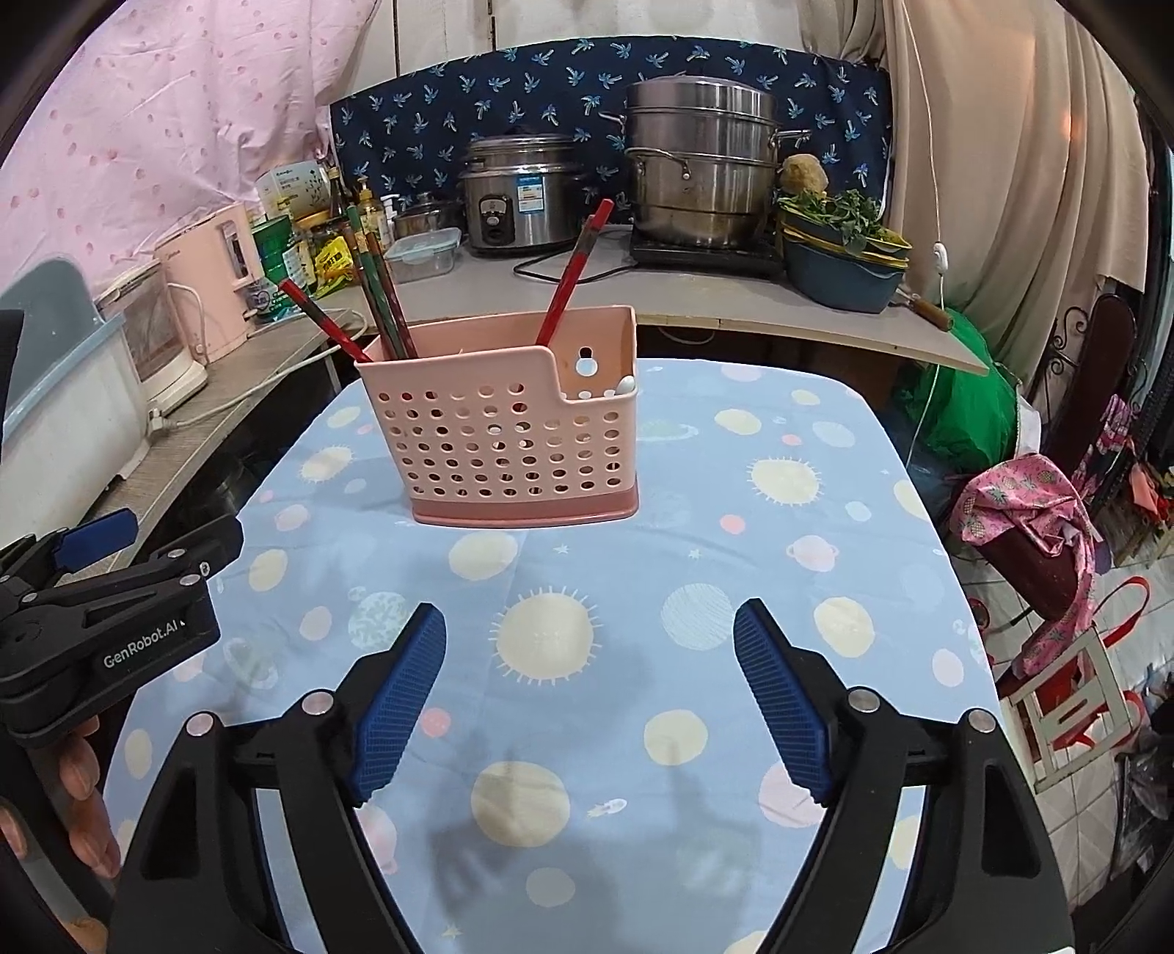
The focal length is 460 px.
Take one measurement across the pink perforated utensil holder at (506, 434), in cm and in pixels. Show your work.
True size ≈ 16.0 cm
Edges: (494, 316), (505, 528)
Size in pixels = √((505 - 494)² + (528 - 316)²) = 212 px
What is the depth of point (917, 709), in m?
0.21
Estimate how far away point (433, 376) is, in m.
0.26
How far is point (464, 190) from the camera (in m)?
0.74
